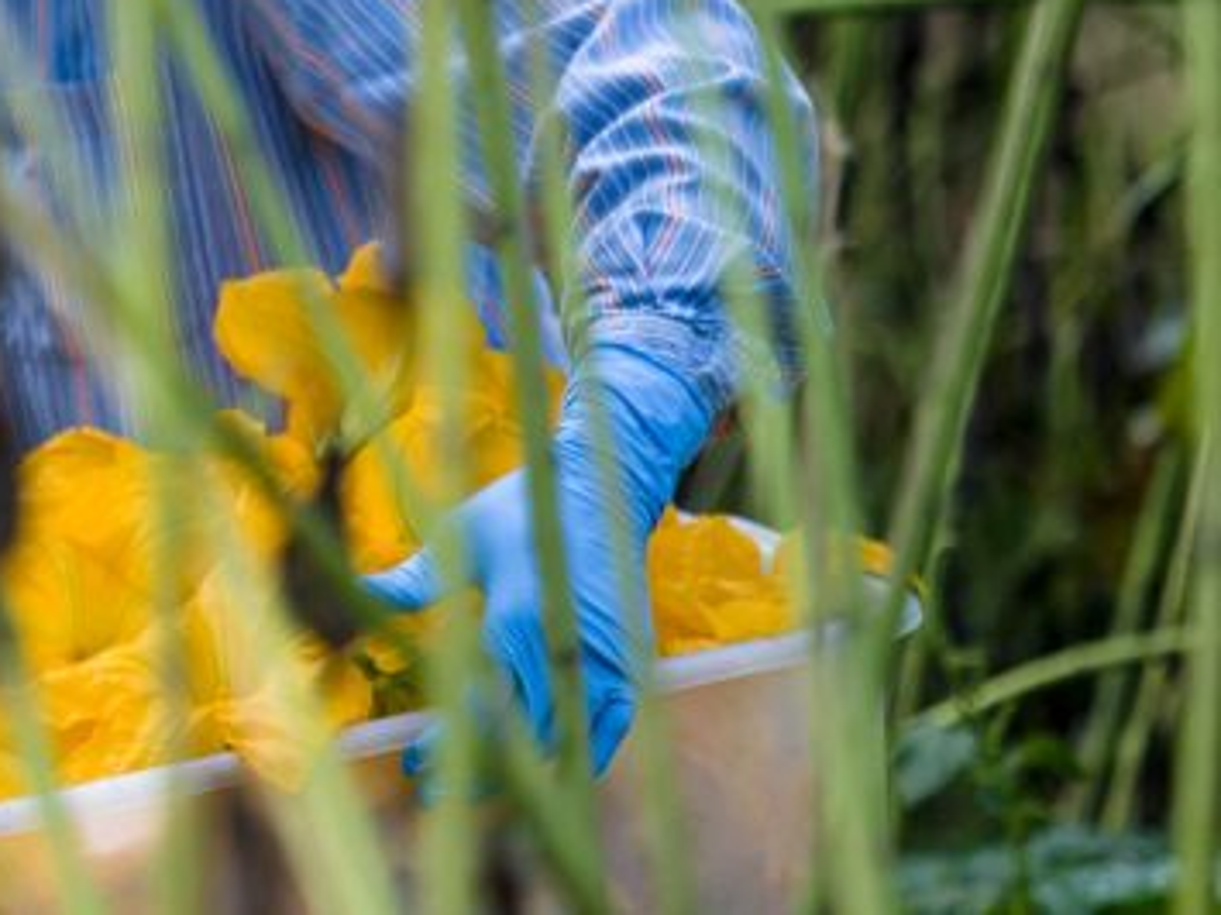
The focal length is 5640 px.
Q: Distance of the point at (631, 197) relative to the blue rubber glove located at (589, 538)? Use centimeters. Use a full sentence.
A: The 3D distance between the blue rubber glove located at (589, 538) and the point at (631, 197) comes to 29.5 cm.
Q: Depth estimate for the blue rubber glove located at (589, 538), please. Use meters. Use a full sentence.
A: Relative to the camera, the blue rubber glove located at (589, 538) sits at a depth of 2.294 m.
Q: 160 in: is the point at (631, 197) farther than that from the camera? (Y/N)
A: N
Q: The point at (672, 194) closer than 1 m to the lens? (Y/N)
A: N
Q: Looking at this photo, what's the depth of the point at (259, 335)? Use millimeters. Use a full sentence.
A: The distance between the lens and the point at (259, 335) is 2092 mm.
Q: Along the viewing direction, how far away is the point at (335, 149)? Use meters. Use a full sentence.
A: The camera is separated from the point at (335, 149) by 2.912 m.
